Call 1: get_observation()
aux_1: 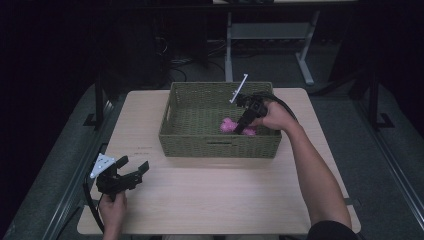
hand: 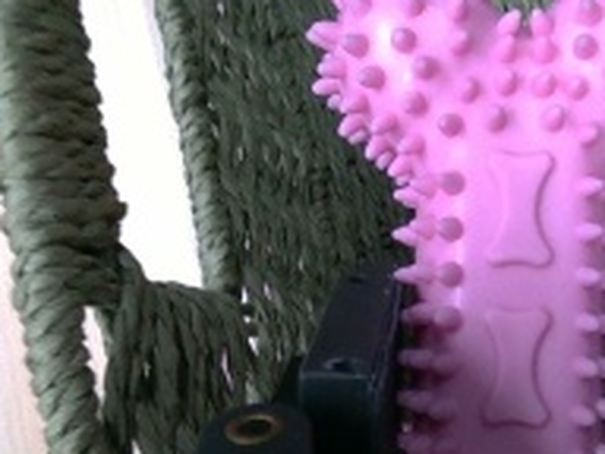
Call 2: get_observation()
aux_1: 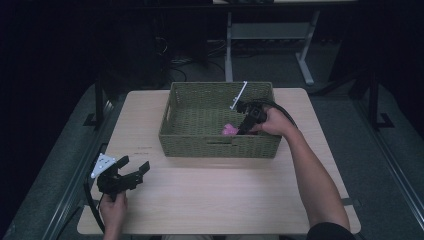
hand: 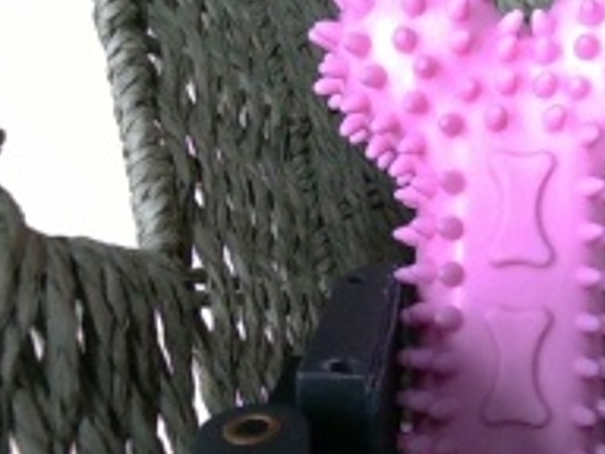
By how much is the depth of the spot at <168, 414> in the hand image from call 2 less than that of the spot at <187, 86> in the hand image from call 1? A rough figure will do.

61 millimeters.

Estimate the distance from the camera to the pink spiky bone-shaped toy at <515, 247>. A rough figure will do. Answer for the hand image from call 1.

~71 millimeters.

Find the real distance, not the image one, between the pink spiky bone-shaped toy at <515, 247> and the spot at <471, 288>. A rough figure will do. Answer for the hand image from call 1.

~7 millimeters.

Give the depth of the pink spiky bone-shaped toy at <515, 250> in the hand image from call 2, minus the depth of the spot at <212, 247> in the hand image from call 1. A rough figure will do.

-64 millimeters.

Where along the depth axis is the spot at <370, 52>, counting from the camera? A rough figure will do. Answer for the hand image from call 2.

~80 millimeters.

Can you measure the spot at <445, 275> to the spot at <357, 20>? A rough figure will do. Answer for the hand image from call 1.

~31 millimeters.

